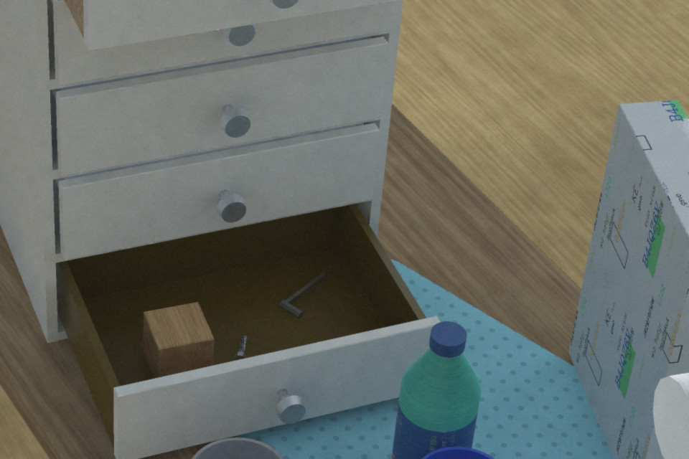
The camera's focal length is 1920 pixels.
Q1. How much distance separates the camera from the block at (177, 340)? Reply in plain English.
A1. 1.74 m, roughly.

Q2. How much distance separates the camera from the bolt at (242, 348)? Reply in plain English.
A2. 1.81 m, roughly.

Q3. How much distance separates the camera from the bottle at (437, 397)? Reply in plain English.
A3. 1.59 m, roughly.

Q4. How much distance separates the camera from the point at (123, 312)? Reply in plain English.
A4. 1.84 m, roughly.

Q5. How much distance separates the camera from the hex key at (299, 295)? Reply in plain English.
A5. 1.87 m, roughly.

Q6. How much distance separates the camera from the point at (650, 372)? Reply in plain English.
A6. 1.65 m, roughly.

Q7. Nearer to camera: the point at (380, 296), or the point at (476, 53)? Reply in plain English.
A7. That's the point at (380, 296).

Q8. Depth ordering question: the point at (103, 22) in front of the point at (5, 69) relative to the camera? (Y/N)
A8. Y.

